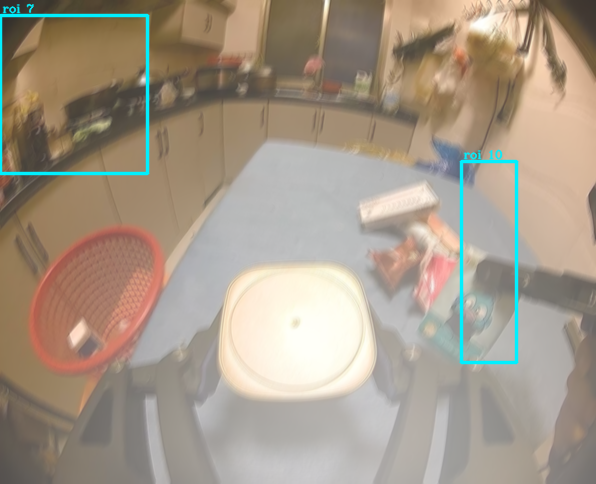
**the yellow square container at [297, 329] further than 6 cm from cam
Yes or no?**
yes

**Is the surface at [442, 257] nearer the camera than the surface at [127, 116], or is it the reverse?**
the surface at [442, 257]

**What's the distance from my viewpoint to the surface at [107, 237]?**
around 23.6 cm

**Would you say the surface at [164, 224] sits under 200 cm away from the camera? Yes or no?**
yes

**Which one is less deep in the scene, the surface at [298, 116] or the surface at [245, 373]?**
the surface at [245, 373]

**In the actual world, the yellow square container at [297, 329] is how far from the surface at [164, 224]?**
around 122.1 cm

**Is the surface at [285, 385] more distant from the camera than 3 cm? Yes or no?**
yes

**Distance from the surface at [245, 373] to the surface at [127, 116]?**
around 113.2 cm

